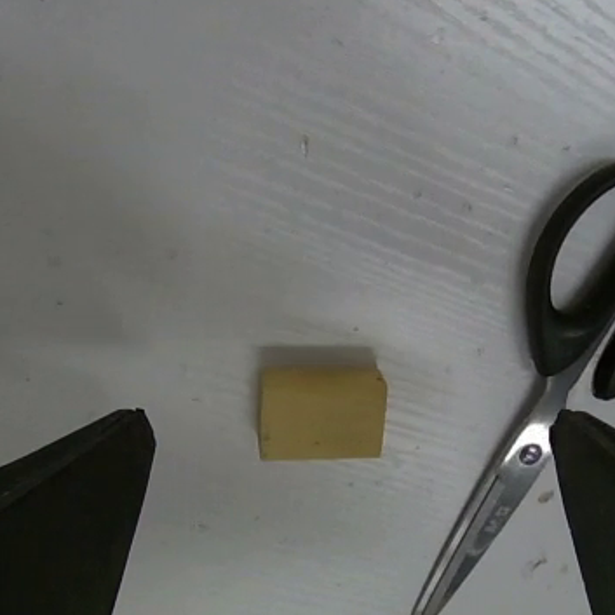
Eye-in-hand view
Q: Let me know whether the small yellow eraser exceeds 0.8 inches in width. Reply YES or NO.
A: YES.
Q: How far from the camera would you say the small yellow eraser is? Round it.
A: Approx. 7 inches.
